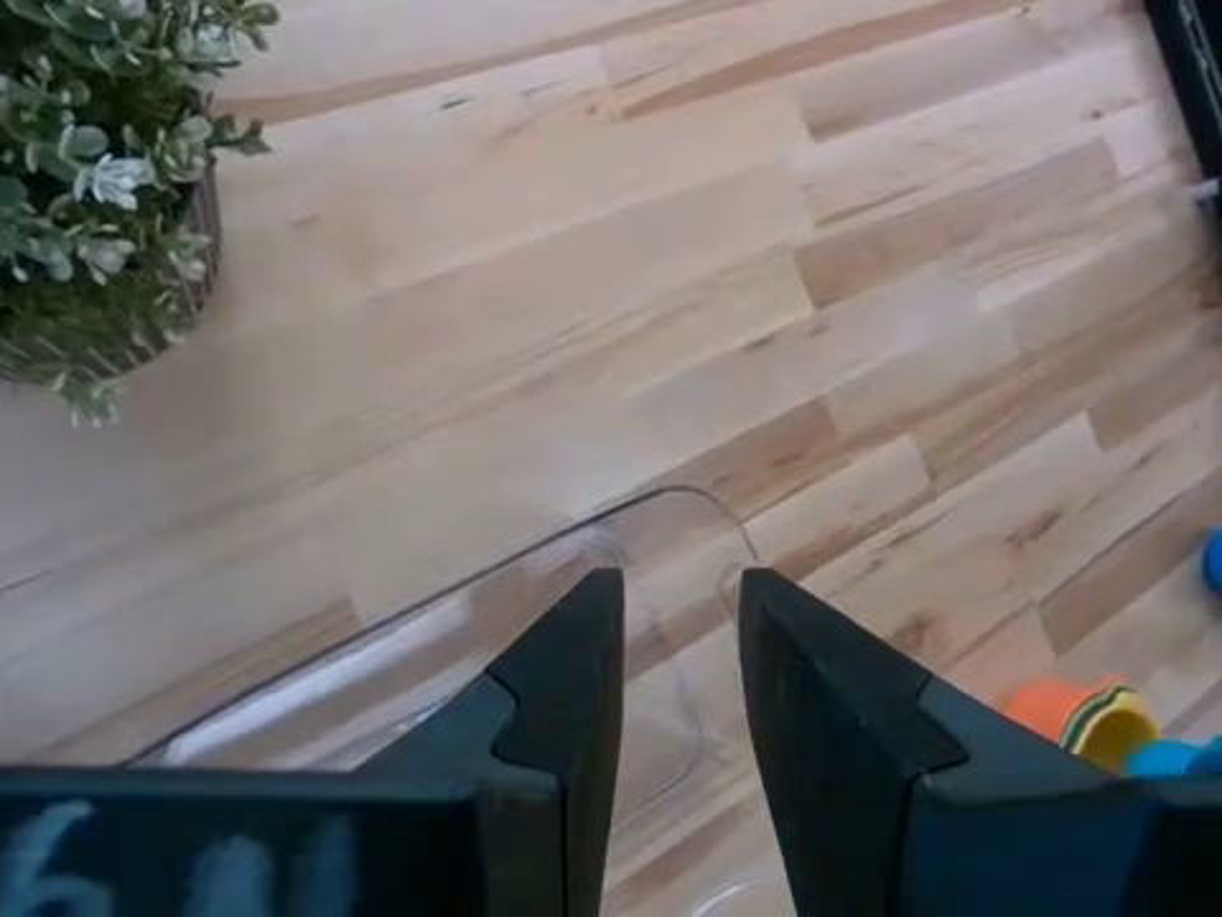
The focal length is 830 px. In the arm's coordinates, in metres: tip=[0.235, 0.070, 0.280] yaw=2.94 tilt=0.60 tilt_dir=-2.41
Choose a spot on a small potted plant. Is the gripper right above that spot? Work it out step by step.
Small potted plant: pixel (14, 136)
Going straight down, the gripper lands at: (403, 579)
Gap right in the image ≈ -0.109 m
Gap up in the image ≈ 0.098 m
Image right, in the arm's axes = (cos(yaw), sin(yaw)) = (cos(2.94), sin(2.94)) = (-0.980, 0.200)
Image up, in the arm's axes = (-sin(yaw), cos(yaw)) = (-0.200, -0.980)
Move = gap right × image right + gap up × image up = -0.109 × (-0.980, 0.200) + 0.098 × (-0.200, -0.980) = (0.087, -0.118) m
Goal = tip + move = (0.235, 0.070) + (0.087, -0.118) = (0.322, -0.048) m
Distance to move = √(0.087² + (-0.118)²) = 0.147 m
Lined up (within 0.02 m)? 0.147 ≥ 0.02, so no
